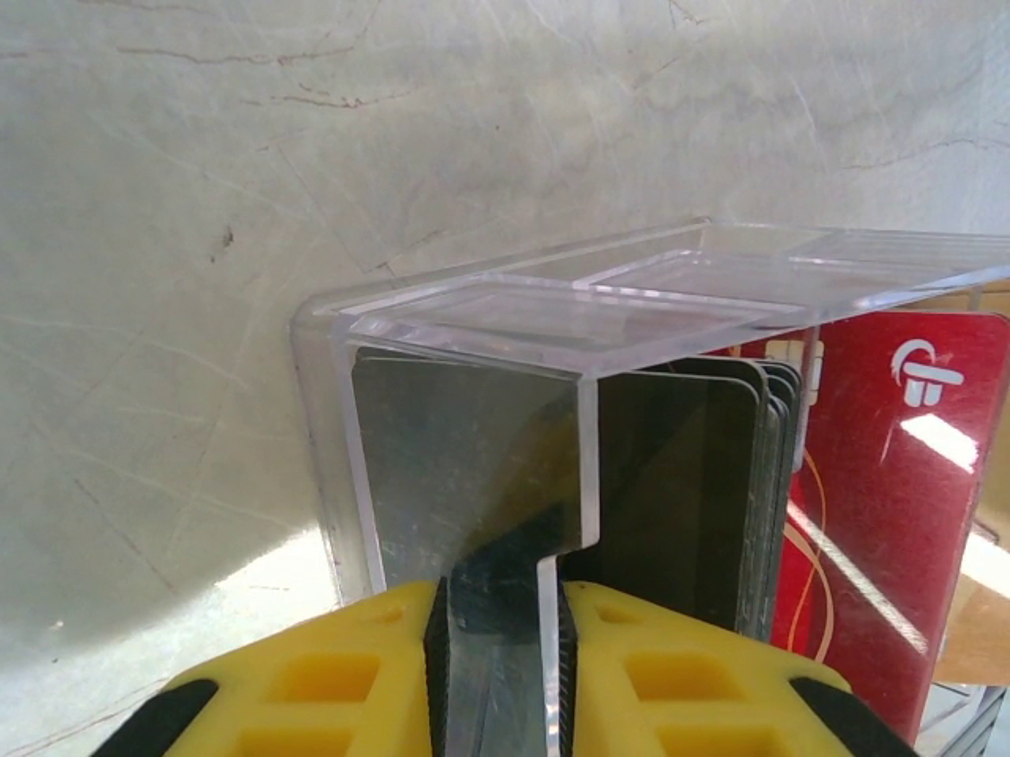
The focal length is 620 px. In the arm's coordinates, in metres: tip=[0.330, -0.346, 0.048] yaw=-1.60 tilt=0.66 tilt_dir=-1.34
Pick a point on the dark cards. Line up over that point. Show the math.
Dark cards: at (679, 473)
Spot straight below the gripper: (501, 614)
Error right in the picture ≈ 0.013 m
Error up in the picture ≈ 0.026 m
Picture right, in the arm's axes = (cos(yaw), sin(yaw)) = (cos(-1.60), sin(-1.60)) = (-0.029, -1.000)
Picture up, in the arm's axes = (-sin(yaw), cos(yaw)) = (1.000, -0.029)
Move = error right · picture right + error up · picture up = 0.013 · (-0.029, -1.000) + 0.026 · (1.000, -0.029) = (0.026, -0.014) m
Goal = tip + move = (0.330, -0.346) + (0.026, -0.014) = (0.356, -0.360) m
Distance to move = √(0.026² + (-0.014)²) = 0.030 m
Lined up before moving (within 0.02 m)? 0.030 ≥ 0.02, so no
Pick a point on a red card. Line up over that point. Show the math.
Red card: at (892, 505)
Spot straight below the gripper: (501, 614)
Error right in the picture ≈ 0.057 m
Error up in the picture ≈ 0.013 m
Picture right, in the arm's axes = (cos(yaw), sin(yaw)) = (cos(-1.60), sin(-1.60)) = (-0.029, -1.000)
Picture up, in the arm's axes = (-sin(yaw), cos(yaw)) = (1.000, -0.029)
Move = error right · picture right + error up · picture up = 0.057 · (-0.029, -1.000) + 0.013 · (1.000, -0.029) = (0.011, -0.057) m
Goal = tip + move = (0.330, -0.346) + (0.011, -0.057) = (0.341, -0.403) m
Distance to move = √(0.011² + (-0.057)²) = 0.058 m
Lined up before moving (within 0.02 m)? 0.058 ≥ 0.02, so no
